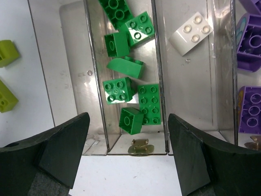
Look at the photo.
Operator: Which object lies further away from the lens, the white brick located at (189, 33) or the spot at (134, 49)?
Robot: the spot at (134, 49)
Operator: What is the depth value of the spot at (119, 179), in centimeters?
Robot: 29.6 cm
Operator: Which would the camera see as farther away: the spot at (180, 159) or the spot at (99, 11)?
Robot: the spot at (99, 11)
Operator: I need to know which of the spot at (71, 34) and the spot at (233, 49) is farther from the camera.
Robot: the spot at (71, 34)
Operator: distance camera the spot at (173, 26)
Measure in centimeters.
Robot: 22.7 cm
